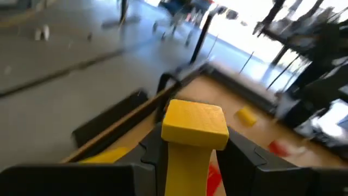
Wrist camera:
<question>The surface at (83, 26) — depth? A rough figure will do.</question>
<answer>Roughly 257cm.</answer>
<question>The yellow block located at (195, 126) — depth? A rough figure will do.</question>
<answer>Roughly 8cm.</answer>
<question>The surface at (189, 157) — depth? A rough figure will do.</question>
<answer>Roughly 10cm.</answer>
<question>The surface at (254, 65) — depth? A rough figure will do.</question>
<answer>Roughly 289cm.</answer>
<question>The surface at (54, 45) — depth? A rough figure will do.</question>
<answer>Roughly 206cm.</answer>
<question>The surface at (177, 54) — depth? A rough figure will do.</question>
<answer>Roughly 269cm.</answer>
